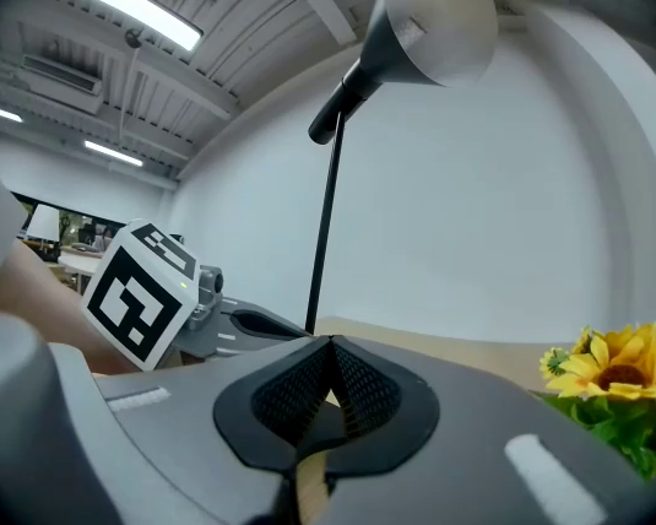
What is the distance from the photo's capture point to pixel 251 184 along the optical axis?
1546 millimetres

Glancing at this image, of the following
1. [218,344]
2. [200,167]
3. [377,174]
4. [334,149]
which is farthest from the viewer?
[200,167]

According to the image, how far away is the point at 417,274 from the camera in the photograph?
74.9 cm

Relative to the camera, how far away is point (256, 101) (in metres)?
1.687

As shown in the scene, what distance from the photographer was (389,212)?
83.8cm

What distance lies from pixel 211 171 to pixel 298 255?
2223 mm

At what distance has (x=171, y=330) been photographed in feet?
0.276

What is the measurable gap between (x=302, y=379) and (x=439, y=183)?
0.923 m

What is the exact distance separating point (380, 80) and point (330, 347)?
0.894 ft

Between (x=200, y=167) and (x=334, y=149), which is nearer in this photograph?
(x=334, y=149)

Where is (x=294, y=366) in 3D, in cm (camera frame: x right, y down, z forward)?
(-1.4, 4.5, 7.5)

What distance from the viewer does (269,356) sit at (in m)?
0.081

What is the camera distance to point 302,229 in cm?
115.5

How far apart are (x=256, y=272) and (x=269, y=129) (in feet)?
4.582

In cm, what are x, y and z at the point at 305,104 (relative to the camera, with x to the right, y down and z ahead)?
(-19.7, -135.3, 127.1)

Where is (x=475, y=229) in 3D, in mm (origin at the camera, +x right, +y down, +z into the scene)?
(606, -124, 634)

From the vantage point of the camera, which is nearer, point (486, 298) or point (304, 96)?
point (486, 298)

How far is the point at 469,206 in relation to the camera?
65.0 cm

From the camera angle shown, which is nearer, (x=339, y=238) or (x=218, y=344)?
(x=218, y=344)

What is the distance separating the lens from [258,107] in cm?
169.2

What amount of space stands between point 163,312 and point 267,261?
128.1cm

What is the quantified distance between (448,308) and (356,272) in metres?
0.442

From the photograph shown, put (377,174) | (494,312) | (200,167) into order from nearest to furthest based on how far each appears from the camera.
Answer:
(494,312), (377,174), (200,167)
